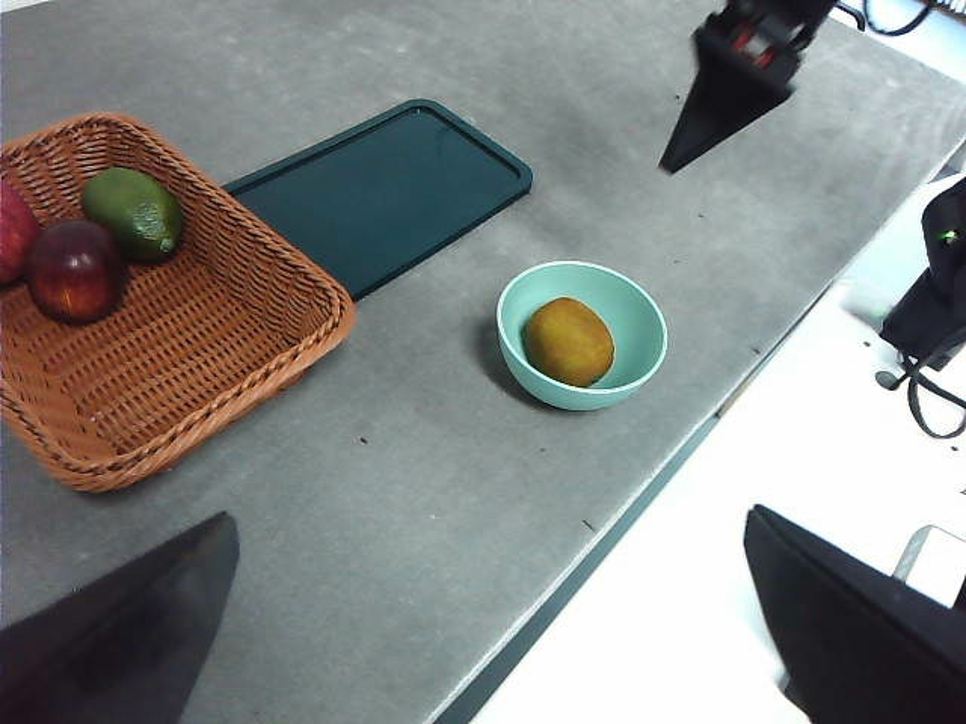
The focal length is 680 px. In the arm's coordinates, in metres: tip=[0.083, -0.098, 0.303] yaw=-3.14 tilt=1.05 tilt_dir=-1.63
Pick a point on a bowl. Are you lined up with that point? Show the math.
Bowl: at (581, 269)
Where the gripper would land if it went straight down: below the picture
Offset right in the picture ≈ 0.090 m
Offset up in the picture ≈ 0.327 m
Picture right, in the arm's axes = (cos(yaw), sin(yaw)) = (cos(-3.14), sin(-3.14)) = (-1.000, -0.002)
Picture up, in the arm's axes = (-sin(yaw), cos(yaw)) = (0.002, -1.000)
Move = offset right × picture right + offset up × picture up = 0.090 × (-1.000, -0.002) + 0.327 × (0.002, -1.000) = (-0.089, -0.327) m
Goal = tip + move = (0.083, -0.098) + (-0.089, -0.327) = (-0.006, -0.425) m
Distance to move = √((-0.089)² + (-0.327)²) = 0.339 m
Lined up (within 0.02 m)? 0.339 ≥ 0.02, so no
